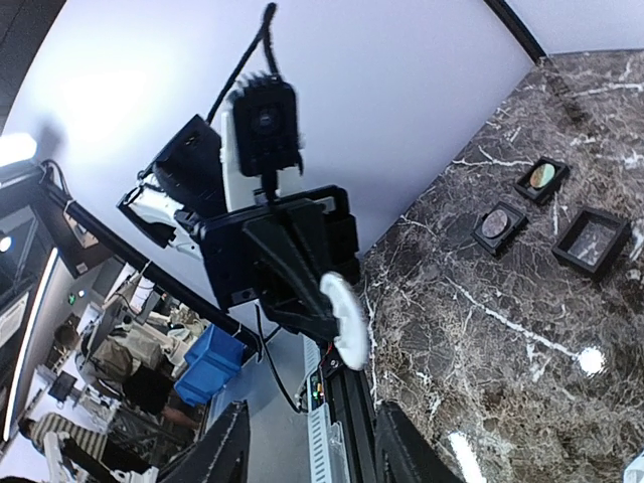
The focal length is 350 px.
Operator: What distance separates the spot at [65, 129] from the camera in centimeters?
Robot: About 63.6 centimetres.
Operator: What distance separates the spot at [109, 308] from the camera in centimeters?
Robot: About 76.7 centimetres.
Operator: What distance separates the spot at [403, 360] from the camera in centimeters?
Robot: About 43.5 centimetres.
